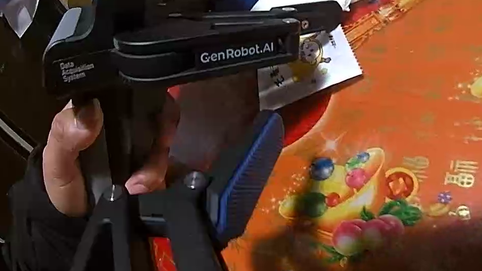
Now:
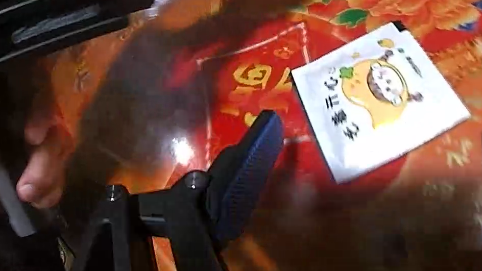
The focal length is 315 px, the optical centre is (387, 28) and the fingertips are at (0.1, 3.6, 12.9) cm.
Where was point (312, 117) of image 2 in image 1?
[260, 84]
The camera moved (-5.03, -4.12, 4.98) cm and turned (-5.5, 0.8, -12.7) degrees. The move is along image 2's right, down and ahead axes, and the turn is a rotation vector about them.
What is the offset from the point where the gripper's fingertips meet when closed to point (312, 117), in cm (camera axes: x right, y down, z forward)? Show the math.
Same point in image 1: (260, 84)
Lens distortion: significant, but it mostly cancels in the depth
Without the rotation = (260, 84) rotated by (5.5, -0.8, 12.7) degrees = (250, 24)
Disparity in y = 24 − 117 = -93 px
Pixels from centre = 24 − 28 = -4 px
Depth = (focal length × move down − pixels from centre × move ahead) / disparity = (315 × (-4.12) − (-4) × 4.98) / (-93) = (-1297.8 − (-19.92)) / (-93) = -1277.88 / (-93) = 13.7 cm
Right of the camera ≈ -3.5 cm
Down from the camera ≈ 4.1 cm
From the fingertips = (right, down, depth) − fingertips = (-3.5, 4.1, 13.7) − (0.1, 3.6, 12.9) = (-3.6, 0.5, 0.8) cm
Between the fingers? maybe
